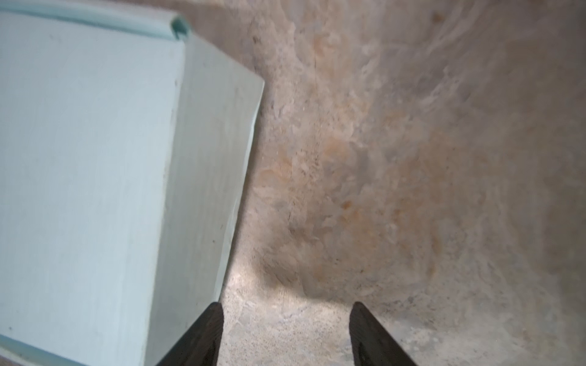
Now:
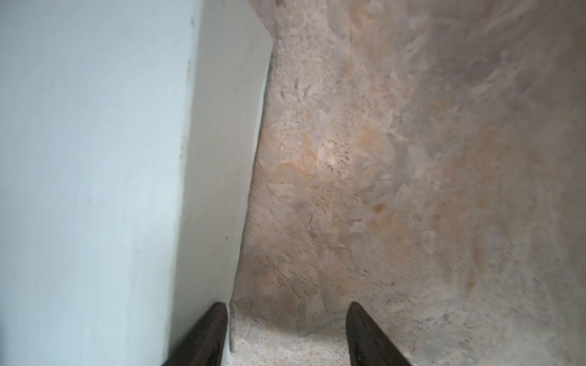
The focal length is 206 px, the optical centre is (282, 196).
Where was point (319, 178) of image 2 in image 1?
[294, 181]
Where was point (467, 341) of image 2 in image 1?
[431, 322]
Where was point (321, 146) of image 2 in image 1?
[295, 155]
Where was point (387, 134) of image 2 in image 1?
[350, 143]
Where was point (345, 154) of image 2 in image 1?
[315, 160]
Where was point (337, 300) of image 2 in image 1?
[314, 286]
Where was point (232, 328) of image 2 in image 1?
[227, 311]
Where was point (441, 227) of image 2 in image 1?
[401, 220]
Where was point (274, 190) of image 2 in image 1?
[257, 192]
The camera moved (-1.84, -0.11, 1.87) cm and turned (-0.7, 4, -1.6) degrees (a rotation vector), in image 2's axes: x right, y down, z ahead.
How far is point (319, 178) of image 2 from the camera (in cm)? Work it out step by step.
Same point in image 1: (294, 181)
Lens distortion: small
Without the rotation = (294, 181) rotated by (0.7, -4, 1.6) degrees = (280, 179)
Parallax in x = 280 - 319 = -39 px
Pixels from centre = 280 - 282 = -2 px
Depth = (focal length × move right - pixels from centre × move ahead) / parallax = (206 × (-1.84) - (-2) × 1.87) / (-39) = (-379.04 - (-3.74)) / (-39) = -375.3 / (-39) = 9.6 cm
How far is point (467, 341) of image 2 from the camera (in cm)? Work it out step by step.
Same point in image 1: (431, 322)
Lens distortion: small, but non-square pixels can throw off triangulation
Estimated depth ≈ 10.0 cm
